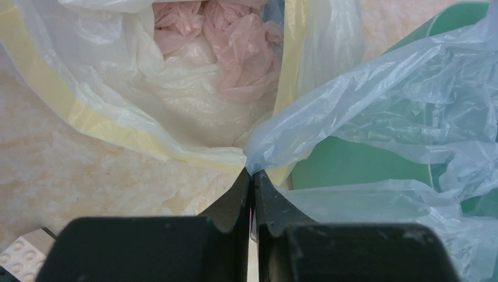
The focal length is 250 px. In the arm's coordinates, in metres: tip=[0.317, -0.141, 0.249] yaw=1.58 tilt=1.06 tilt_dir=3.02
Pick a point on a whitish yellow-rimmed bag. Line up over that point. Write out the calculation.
Whitish yellow-rimmed bag: at (80, 46)
Spot straight below the gripper: (217, 181)
Offset right in the image ≈ -0.158 m
Offset up in the image ≈ 0.138 m
Image right, in the arm's axes = (cos(yaw), sin(yaw)) = (cos(1.58), sin(1.58)) = (-0.009, 1.000)
Image up, in the arm's axes = (-sin(yaw), cos(yaw)) = (-1.000, -0.009)
Move = offset right · image right + offset up · image up = -0.158 · (-0.009, 1.000) + 0.138 · (-1.000, -0.009) = (-0.137, -0.159) m
Target = tip + move = (0.317, -0.141) + (-0.137, -0.159) = (0.180, -0.300) m
Distance to move = √((-0.137)² + (-0.159)²) = 0.210 m
Lined up to begin with (within 0.02 m)? 0.210 ≥ 0.02, so no
